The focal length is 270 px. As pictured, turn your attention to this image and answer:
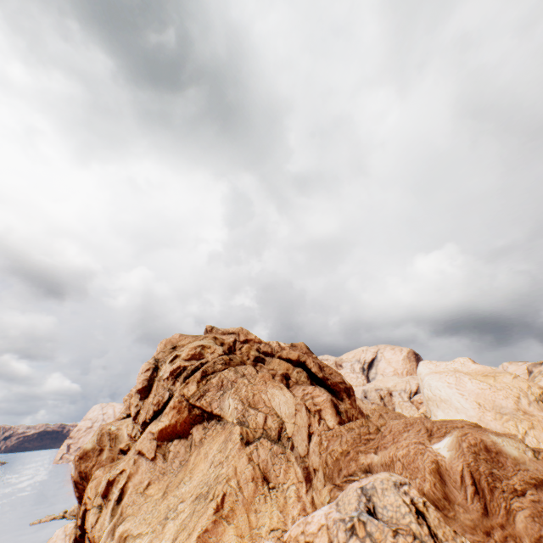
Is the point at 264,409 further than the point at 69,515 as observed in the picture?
No

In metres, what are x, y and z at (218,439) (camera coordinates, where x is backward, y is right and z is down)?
(-25.98, -5.08, 16.04)

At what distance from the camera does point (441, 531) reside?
56.5 feet

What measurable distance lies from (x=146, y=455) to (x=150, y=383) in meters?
7.43

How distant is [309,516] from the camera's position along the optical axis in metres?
18.7

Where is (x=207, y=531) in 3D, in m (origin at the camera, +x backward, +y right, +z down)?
(-19.53, -4.61, 18.71)

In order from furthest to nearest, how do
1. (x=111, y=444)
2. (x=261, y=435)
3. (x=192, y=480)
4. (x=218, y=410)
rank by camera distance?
(x=111, y=444), (x=218, y=410), (x=261, y=435), (x=192, y=480)

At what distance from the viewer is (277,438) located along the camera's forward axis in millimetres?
26906

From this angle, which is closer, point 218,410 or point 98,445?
point 218,410

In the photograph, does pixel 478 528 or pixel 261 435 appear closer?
pixel 478 528

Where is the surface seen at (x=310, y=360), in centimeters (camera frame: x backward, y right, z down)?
(-4078, 580, 1332)

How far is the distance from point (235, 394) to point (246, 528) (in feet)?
35.8

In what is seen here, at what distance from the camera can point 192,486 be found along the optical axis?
22.7m

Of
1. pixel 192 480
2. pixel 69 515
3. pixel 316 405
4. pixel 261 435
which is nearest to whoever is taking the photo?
pixel 192 480

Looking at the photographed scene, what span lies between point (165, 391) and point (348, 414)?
24.9 metres

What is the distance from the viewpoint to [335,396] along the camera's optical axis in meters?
39.5

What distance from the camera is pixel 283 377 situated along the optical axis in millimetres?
35625

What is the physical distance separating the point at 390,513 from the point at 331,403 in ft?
53.0

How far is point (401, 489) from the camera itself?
18.8m

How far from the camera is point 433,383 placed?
3241cm

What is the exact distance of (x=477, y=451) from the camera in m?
19.3

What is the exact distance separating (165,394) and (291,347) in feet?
82.0

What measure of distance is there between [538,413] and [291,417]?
22.9 meters
